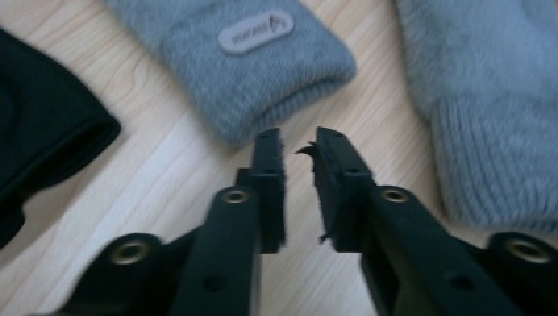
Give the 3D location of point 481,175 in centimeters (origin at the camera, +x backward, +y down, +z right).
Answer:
(-12.8, 0.8, 9.2)

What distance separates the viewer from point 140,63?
0.519ft

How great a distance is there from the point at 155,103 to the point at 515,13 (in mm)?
208

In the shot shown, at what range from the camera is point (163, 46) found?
0.472ft

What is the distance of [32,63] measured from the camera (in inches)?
5.46

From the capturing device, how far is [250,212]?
0.228 ft

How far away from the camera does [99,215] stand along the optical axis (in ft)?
0.411

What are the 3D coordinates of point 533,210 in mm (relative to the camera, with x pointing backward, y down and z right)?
(-121, 23, 110)

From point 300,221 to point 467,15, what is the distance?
148 mm

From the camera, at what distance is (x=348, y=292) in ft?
0.403

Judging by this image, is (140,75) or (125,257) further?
(140,75)

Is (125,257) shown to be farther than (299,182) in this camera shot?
No

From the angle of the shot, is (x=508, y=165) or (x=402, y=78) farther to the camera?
(x=402, y=78)

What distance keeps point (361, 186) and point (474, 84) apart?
110 millimetres

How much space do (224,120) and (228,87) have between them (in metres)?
0.015

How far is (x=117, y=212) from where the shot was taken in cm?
12.6

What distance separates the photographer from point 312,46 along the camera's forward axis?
0.458 feet

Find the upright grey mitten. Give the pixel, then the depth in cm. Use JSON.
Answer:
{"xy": [263, 59], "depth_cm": 13.2}
